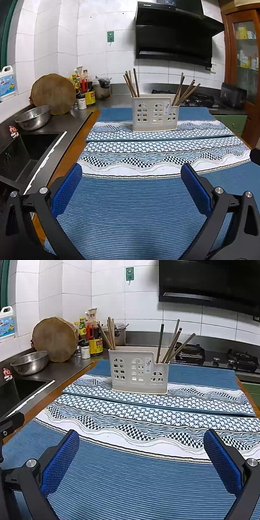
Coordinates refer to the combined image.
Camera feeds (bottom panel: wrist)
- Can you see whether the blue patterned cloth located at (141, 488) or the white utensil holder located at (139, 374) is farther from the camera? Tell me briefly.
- That would be the white utensil holder.
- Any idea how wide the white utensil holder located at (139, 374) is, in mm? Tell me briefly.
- Maybe 191 mm.
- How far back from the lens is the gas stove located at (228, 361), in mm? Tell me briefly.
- 869 mm from the camera.
